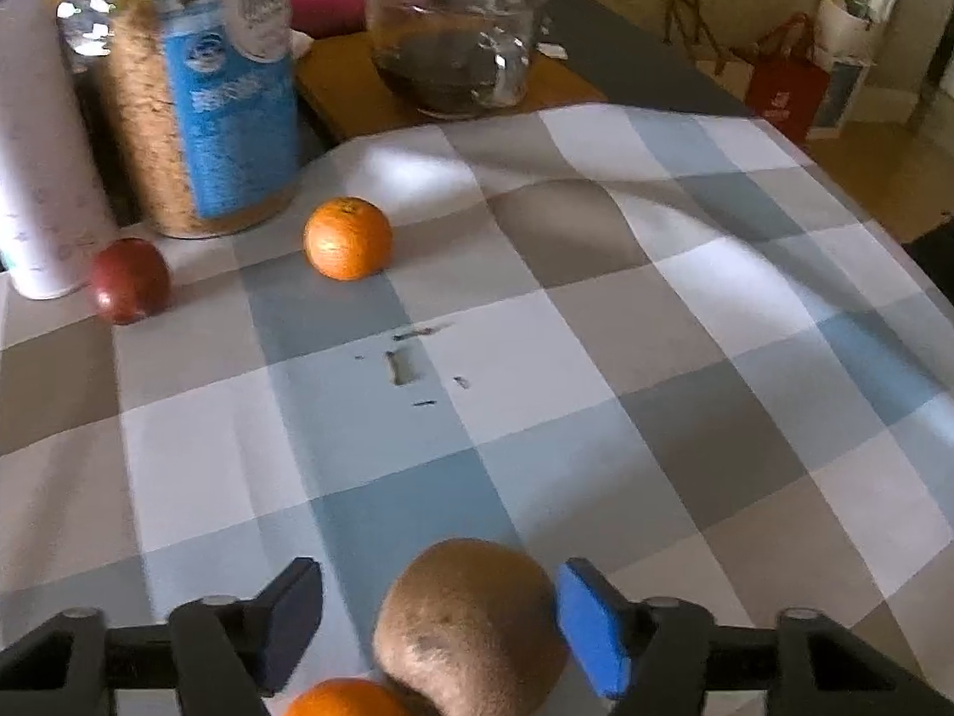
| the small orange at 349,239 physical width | 3.9 cm |
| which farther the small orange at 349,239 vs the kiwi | the small orange |
